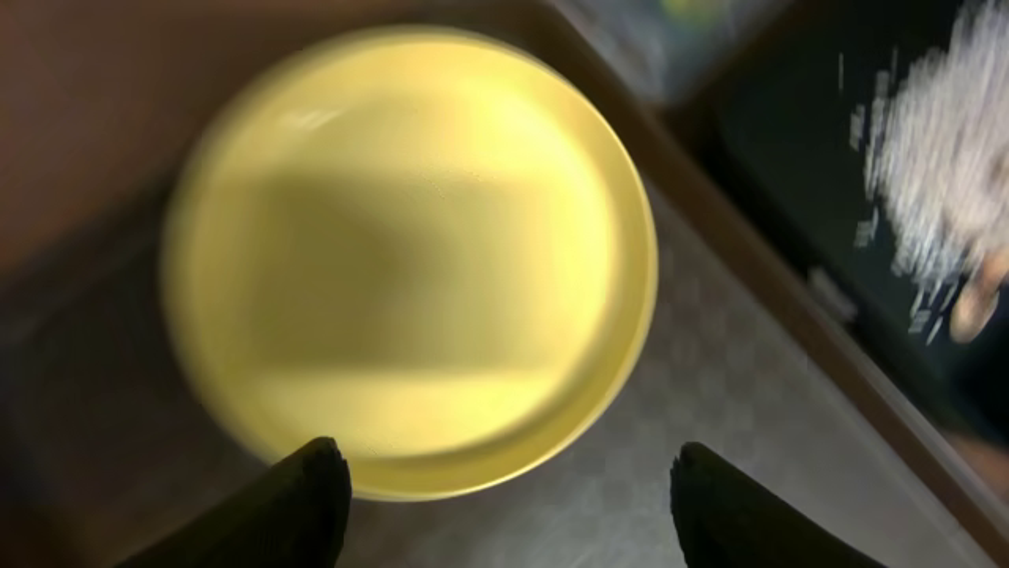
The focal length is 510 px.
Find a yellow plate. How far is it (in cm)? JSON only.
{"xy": [407, 267], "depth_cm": 21.7}
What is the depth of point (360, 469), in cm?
19.7
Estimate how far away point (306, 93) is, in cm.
21.2
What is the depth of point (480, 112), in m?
0.218
